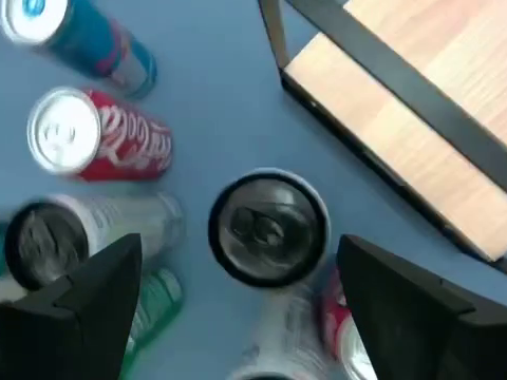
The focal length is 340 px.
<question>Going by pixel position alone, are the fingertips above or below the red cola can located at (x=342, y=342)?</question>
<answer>In the camera image, the fingertips are above the red cola can located at (x=342, y=342).</answer>
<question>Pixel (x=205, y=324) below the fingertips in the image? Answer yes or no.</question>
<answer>Yes.</answer>
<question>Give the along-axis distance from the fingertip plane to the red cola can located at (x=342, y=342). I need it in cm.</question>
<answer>About 4.4 cm, forward only.</answer>
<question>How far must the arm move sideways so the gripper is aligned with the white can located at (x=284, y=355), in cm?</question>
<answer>For the white can located at (x=284, y=355): 2.8 cm right.</answer>
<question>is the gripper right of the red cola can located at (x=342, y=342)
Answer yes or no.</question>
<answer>no</answer>
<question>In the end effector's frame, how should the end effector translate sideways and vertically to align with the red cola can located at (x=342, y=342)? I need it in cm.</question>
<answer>The alignment correction needed for the red cola can located at (x=342, y=342) in the gripper's own frame is 5.8 cm right and 8.2 cm down.</answer>
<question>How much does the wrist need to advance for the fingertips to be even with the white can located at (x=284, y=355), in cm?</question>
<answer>The white can located at (x=284, y=355) is 4.5 cm ahead.</answer>
